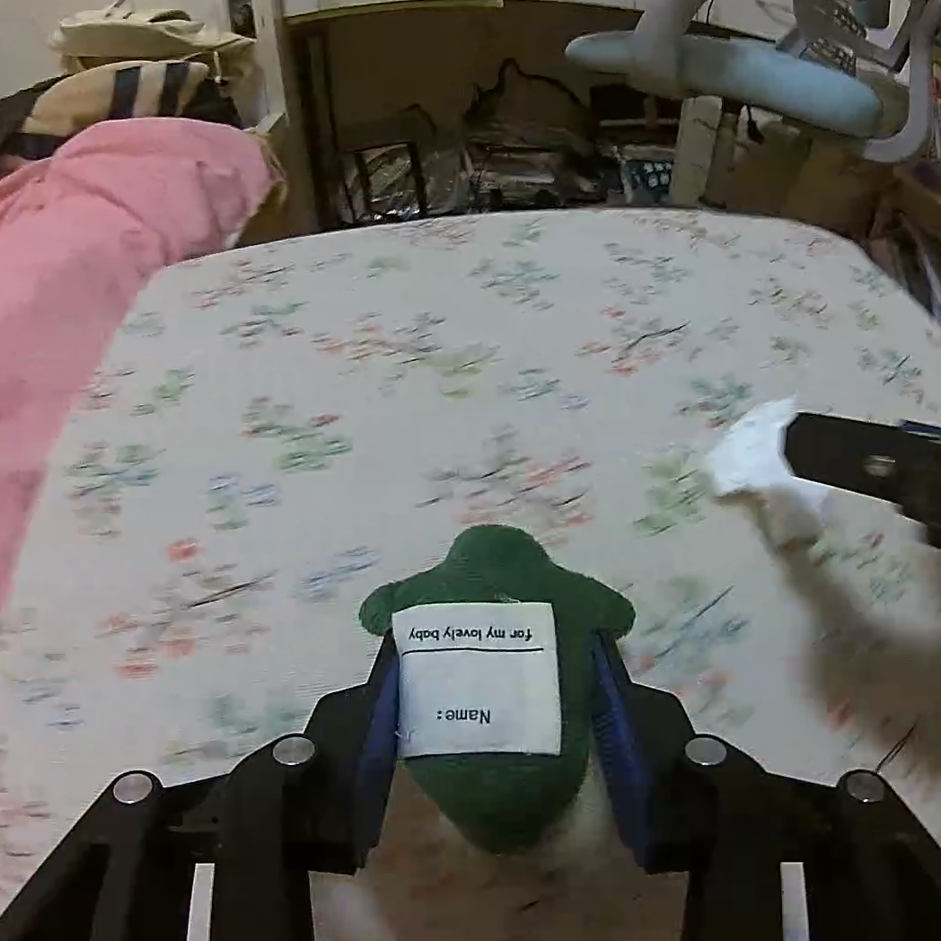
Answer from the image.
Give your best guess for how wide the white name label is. 3.0 centimetres
